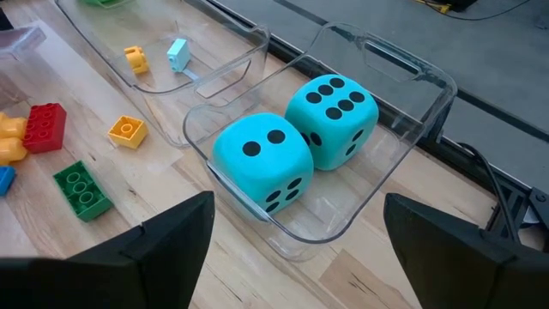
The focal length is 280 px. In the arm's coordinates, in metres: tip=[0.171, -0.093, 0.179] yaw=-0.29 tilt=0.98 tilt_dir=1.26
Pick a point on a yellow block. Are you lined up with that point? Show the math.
Yellow block: at (10, 132)
Going straight down, the gripper lands at: (277, 292)
Offset right in the picture ~ -0.320 m
Offset up in the picture ~ 0.163 m
Picture right, in the arm's axes = (cos(yaw), sin(yaw)) = (cos(-0.29), sin(-0.29)) = (0.958, -0.286)
Picture up, in the arm's axes = (-sin(yaw), cos(yaw)) = (0.286, 0.958)
Move = offset right * picture right + offset up * picture up = -0.320 * (0.958, -0.286) + 0.163 * (0.286, 0.958) = (-0.260, 0.248) m
New position = tip + move = (0.171, -0.093) + (-0.260, 0.248) = (-0.089, 0.155) m
Distance to move = sqrt((-0.260)**2 + 0.248**2) = 0.359 m
Lined up (within 0.02 m)? 0.359 >= 0.02, so no
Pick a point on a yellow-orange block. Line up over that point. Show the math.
Yellow-orange block: at (129, 131)
Going straight down, the gripper lands at: (277, 292)
Offset right in the picture ~ -0.185 m
Offset up in the picture ~ 0.173 m
Picture right, in the arm's axes = (cos(yaw), sin(yaw)) = (cos(-0.29), sin(-0.29)) = (0.958, -0.286)
Picture up, in the arm's axes = (-sin(yaw), cos(yaw)) = (0.286, 0.958)
Move = offset right * picture right + offset up * picture up = -0.185 * (0.958, -0.286) + 0.173 * (0.286, 0.958) = (-0.128, 0.219) m
New position = tip + move = (0.171, -0.093) + (-0.128, 0.219) = (0.043, 0.126) m
Distance to move = sqrt((-0.128)**2 + 0.219**2) = 0.254 m
Lined up before moving (within 0.02 m)? 0.254 >= 0.02, so no
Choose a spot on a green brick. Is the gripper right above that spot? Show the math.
Green brick: at (90, 202)
Going straight down, the gripper lands at: (277, 292)
Offset right in the picture ~ -0.199 m
Offset up in the picture ~ 0.078 m
Picture right, in the arm's axes = (cos(yaw), sin(yaw)) = (cos(-0.29), sin(-0.29)) = (0.958, -0.286)
Picture up, in the arm's axes = (-sin(yaw), cos(yaw)) = (0.286, 0.958)
Move = offset right * picture right + offset up * picture up = -0.199 * (0.958, -0.286) + 0.078 * (0.286, 0.958) = (-0.168, 0.132) m
New position = tip + move = (0.171, -0.093) + (-0.168, 0.132) = (0.003, 0.039) m
Distance to move = sqrt((-0.168)**2 + 0.132**2) = 0.214 m
Lined up (within 0.02 m)? 0.214 >= 0.02, so no
